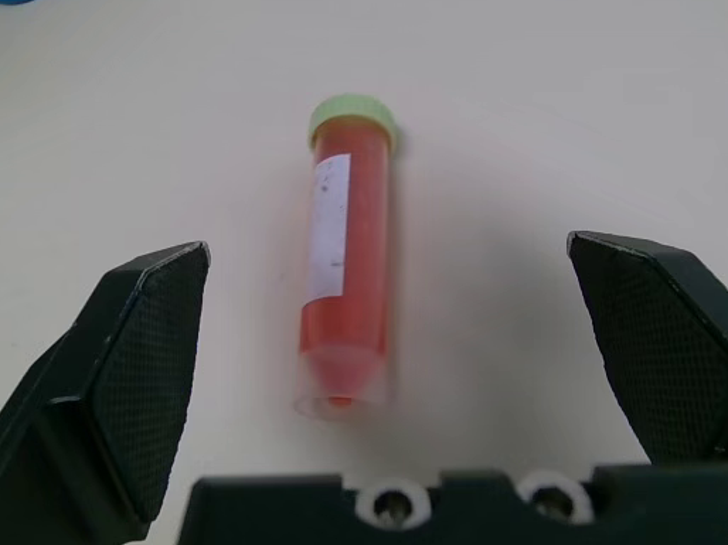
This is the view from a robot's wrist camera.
how wide would u say the red tube at pixel (351, 237) is
In m, please. Reply in plain English.
About 0.024 m, judging by the image.
What's the camera depth reading for the red tube at pixel (351, 237), in m? Reply in plain English.
Roughly 0.170 m.
